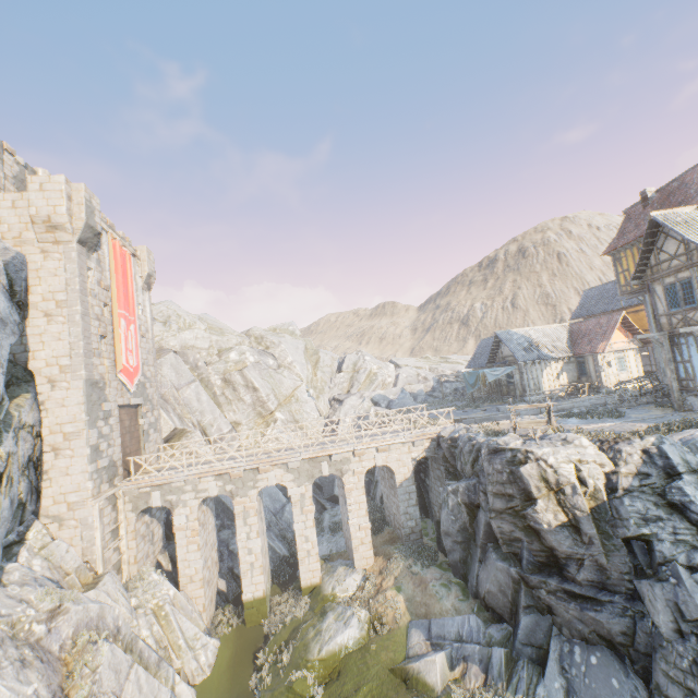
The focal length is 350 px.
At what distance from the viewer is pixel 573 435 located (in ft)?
42.8

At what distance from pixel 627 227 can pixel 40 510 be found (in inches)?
1408

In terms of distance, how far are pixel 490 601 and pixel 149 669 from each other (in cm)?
1334

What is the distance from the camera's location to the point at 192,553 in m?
18.0

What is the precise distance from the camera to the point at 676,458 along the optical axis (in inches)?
445

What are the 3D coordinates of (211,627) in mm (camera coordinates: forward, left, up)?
(18078, 7147, -14434)

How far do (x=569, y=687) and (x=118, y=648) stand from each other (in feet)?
47.8

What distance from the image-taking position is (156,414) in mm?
23781

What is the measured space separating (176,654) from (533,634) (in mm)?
14780

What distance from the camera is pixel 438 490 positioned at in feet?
71.7

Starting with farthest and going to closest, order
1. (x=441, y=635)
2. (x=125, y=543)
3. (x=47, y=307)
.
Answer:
(x=125, y=543), (x=47, y=307), (x=441, y=635)

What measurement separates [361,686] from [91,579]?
11.5 metres

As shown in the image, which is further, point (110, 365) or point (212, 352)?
point (212, 352)

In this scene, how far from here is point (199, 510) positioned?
18656 mm

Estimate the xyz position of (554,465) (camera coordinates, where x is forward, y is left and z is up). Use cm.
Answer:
(1260, -742, -419)

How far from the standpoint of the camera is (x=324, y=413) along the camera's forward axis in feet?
126

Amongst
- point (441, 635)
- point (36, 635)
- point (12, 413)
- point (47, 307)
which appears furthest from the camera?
point (47, 307)

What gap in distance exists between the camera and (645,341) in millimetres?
28781

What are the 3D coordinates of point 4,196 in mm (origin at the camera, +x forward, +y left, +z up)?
(16094, 15867, 7016)

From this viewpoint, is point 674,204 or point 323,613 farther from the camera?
point 674,204

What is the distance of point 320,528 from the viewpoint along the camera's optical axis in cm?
2702

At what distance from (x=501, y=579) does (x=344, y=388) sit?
2857 centimetres

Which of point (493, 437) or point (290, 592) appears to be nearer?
point (493, 437)
